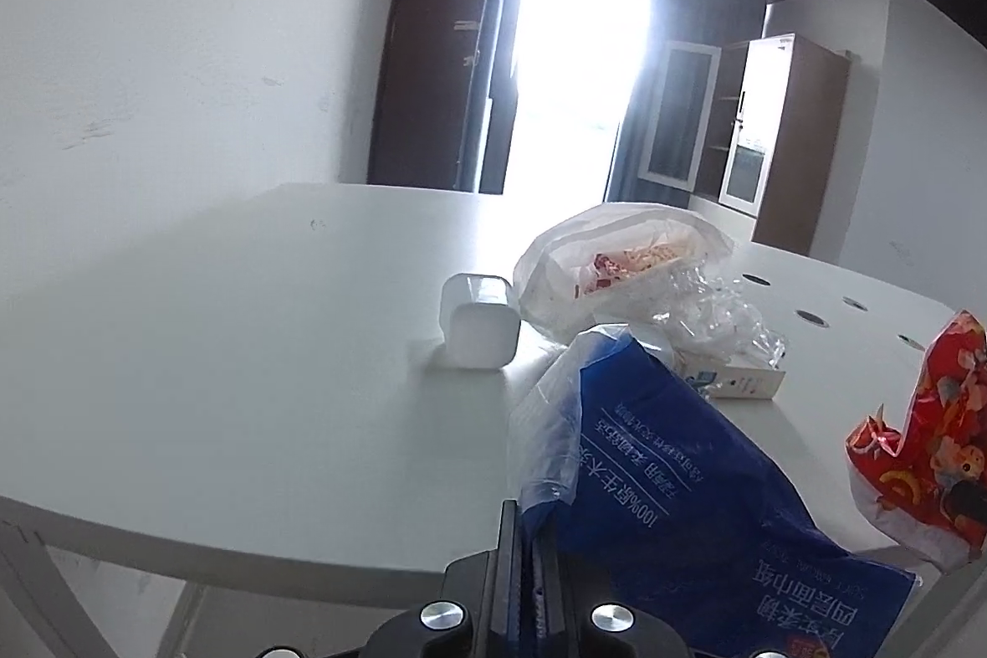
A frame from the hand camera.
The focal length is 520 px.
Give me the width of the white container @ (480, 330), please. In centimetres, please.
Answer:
6.3
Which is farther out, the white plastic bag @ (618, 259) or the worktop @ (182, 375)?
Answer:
white plastic bag
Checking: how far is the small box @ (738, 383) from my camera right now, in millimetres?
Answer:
427
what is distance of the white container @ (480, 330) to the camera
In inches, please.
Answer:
15.4
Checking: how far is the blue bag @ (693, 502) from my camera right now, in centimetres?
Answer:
13.4
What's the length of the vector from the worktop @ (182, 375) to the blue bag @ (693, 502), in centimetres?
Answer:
36.4
